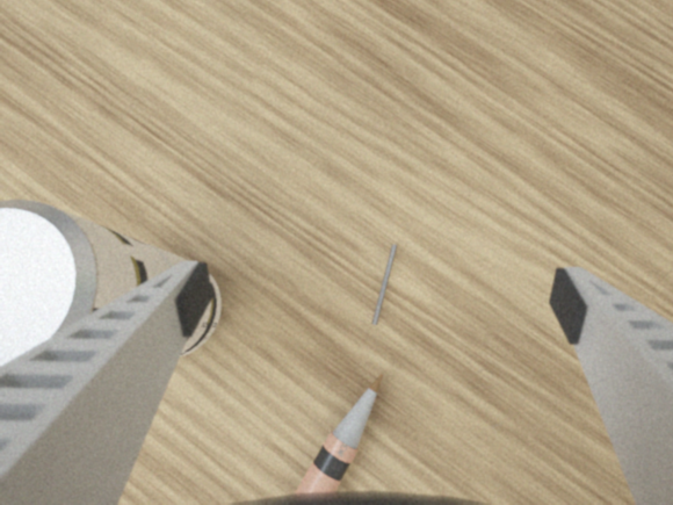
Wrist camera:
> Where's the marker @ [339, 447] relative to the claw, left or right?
left
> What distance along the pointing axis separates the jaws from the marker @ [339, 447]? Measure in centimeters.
4.9 cm
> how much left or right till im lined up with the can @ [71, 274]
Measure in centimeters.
left by 8.8 cm
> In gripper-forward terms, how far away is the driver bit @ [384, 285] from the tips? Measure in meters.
0.112 m
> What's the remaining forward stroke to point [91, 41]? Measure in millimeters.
205 mm
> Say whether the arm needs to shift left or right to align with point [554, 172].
right
